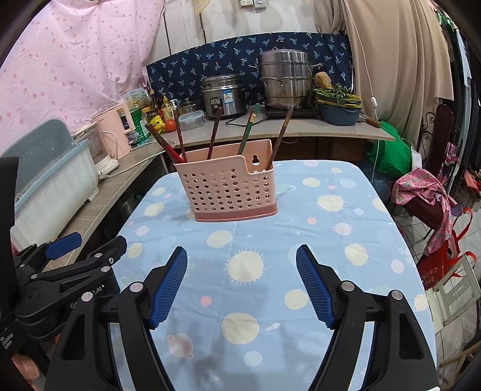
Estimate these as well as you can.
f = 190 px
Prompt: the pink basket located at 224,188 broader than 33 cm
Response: no

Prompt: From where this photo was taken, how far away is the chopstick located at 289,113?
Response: 31.7 cm

